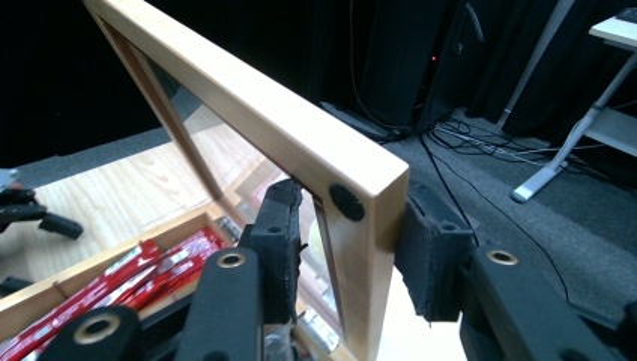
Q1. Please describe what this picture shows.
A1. A black two-fingered gripper holds the edge of a light wooden frame with a transparent panel, above a wooden box containing red packages, with a dark carpeted area and loose cables in the background.

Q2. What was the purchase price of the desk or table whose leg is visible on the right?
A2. Its purchase price cannot be determined from the photo.

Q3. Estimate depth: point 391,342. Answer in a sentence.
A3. From where the picture was taken, point 391,342 is about 30 cm away.

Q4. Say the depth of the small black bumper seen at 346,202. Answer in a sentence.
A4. From where the picture was taken, the small black bumper seen at 346,202 is about 8 cm away.

